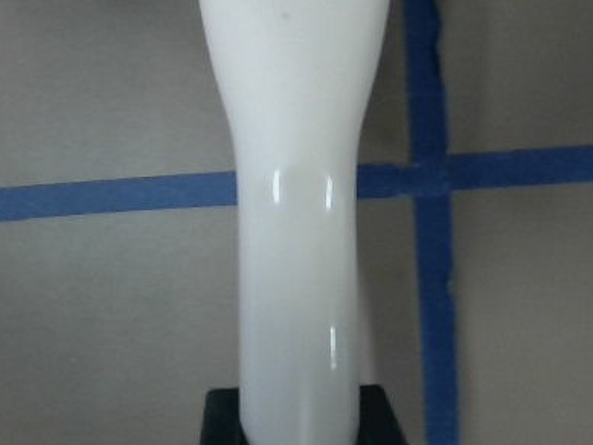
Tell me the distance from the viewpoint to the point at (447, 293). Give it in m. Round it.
0.20 metres
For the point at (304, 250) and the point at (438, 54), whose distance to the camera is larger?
The point at (438, 54)
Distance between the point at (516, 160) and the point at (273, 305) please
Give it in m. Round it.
0.09 metres
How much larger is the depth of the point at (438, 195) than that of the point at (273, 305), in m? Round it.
0.06 metres
